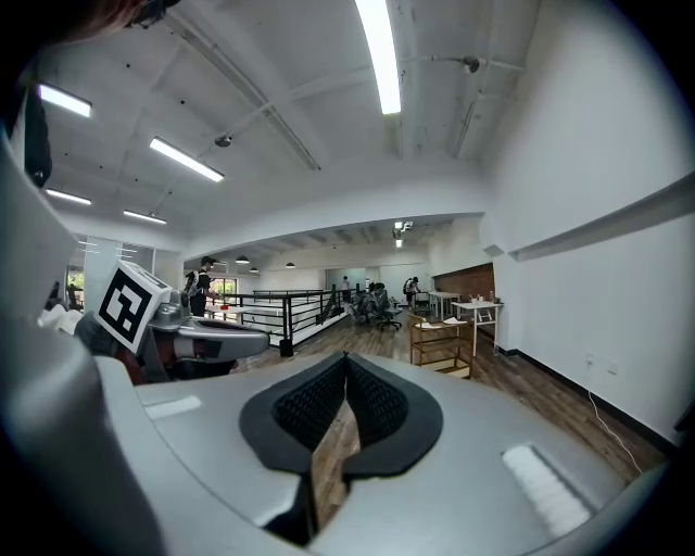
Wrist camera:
How far into the scene is pixel (229,160), counting from the camera?

Its depth is about 2.46 metres.

Give me the direct distance from pixel (366,179) to pixel (266,220).

roughly 2.14 metres

depth of pixel (444,285) relative to pixel (266,220), how much more

That's about 2.44 metres.

Less than 1 metre from the camera: is that where pixel (366,179) is? (yes/no)

No

What's the range from the camera to pixel (395,289)?

5.59 metres.

Compare pixel (391,310) with pixel (449,176): which one is closer to the camera?

Looks like pixel (449,176).

Please give distance of pixel (444,285) from pixel (391,310).

My estimate is 2.94 metres.

